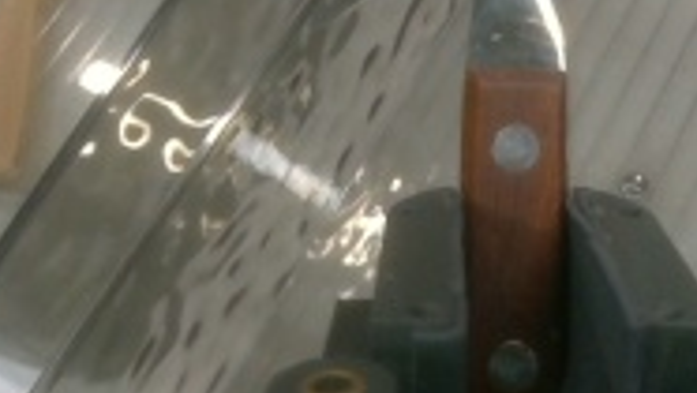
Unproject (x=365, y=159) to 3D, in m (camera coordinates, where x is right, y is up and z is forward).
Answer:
(0.006, 0.011, 0.242)

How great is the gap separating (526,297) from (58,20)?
0.242m

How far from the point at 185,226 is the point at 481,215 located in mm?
102

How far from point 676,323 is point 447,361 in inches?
0.77

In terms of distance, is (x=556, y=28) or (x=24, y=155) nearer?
(x=556, y=28)

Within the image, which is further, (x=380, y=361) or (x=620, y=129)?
(x=620, y=129)

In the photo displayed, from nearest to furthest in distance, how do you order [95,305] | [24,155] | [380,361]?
[380,361] < [95,305] < [24,155]

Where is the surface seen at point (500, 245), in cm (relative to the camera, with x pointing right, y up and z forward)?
(1.6, -0.5, 8.5)

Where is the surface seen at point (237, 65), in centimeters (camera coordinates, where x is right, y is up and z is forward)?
(-2.8, 3.4, 21.9)

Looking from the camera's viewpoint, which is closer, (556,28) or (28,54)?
(556,28)

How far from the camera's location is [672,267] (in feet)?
0.247

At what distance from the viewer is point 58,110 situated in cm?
27.3

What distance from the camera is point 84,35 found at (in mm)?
282

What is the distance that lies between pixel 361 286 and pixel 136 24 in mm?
121

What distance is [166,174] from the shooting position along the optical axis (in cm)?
21.1

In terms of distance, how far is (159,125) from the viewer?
0.201m

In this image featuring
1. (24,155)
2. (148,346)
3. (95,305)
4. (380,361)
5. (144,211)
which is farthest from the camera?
(24,155)

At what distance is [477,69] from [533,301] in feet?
0.083

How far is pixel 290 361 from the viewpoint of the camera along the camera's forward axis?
228 mm

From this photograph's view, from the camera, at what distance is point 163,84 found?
0.639ft

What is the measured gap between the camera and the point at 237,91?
0.733ft

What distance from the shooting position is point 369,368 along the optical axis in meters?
0.069

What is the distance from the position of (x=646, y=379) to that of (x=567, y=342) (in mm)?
19
